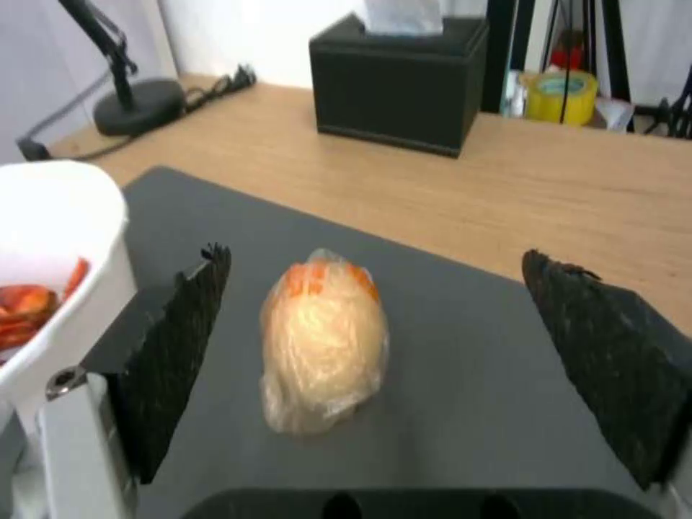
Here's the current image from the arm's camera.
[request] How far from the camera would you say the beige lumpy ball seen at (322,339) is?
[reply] roughly 20.1 centimeters
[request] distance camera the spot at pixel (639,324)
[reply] roughly 8.0 centimeters
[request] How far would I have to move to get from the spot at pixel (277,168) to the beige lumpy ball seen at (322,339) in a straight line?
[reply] roughly 28.2 centimeters
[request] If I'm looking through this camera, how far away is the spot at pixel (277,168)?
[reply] roughly 44.5 centimeters
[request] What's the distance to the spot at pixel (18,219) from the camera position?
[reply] roughly 28.4 centimeters
